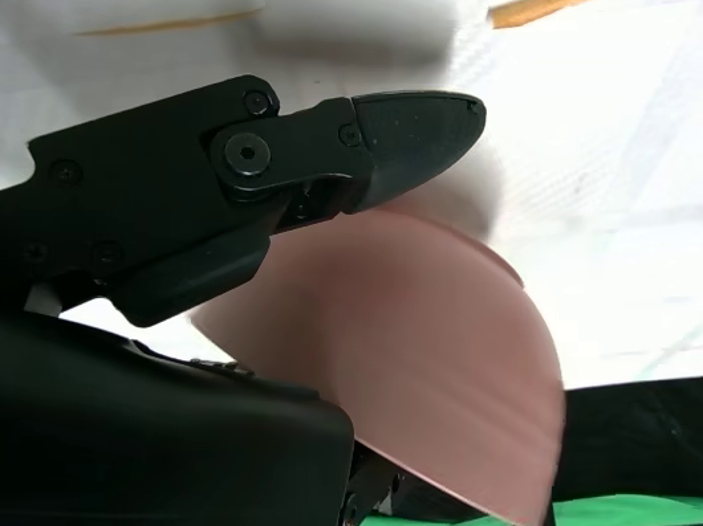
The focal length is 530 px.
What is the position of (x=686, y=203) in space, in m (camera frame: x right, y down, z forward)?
(0.125, -0.022, 0.191)

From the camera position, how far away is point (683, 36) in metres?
0.12

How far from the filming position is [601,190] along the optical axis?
179 mm

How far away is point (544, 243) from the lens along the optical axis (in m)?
0.21

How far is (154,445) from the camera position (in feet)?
0.20

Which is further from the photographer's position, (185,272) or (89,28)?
(89,28)

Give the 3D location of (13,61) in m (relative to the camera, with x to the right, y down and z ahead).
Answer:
(-0.073, -0.044, 0.115)

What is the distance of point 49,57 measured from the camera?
11.5cm

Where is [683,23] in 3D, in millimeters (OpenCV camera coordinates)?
(77, -56, 120)

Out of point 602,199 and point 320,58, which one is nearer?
point 320,58

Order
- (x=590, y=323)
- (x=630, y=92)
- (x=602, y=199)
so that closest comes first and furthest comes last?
(x=630, y=92), (x=602, y=199), (x=590, y=323)

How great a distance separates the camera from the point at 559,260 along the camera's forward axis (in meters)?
0.23

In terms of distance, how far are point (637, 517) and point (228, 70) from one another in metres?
0.84

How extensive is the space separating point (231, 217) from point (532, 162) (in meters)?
0.12

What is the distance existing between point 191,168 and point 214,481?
43 millimetres

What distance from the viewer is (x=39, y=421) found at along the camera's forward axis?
0.05m

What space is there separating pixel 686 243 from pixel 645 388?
609mm

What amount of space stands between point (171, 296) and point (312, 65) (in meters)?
0.07

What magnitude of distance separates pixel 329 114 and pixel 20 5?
0.07m

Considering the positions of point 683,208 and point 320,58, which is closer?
point 320,58

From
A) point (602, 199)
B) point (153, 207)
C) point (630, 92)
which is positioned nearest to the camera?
point (153, 207)

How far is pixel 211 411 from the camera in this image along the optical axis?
0.218 ft

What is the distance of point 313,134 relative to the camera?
0.279 feet
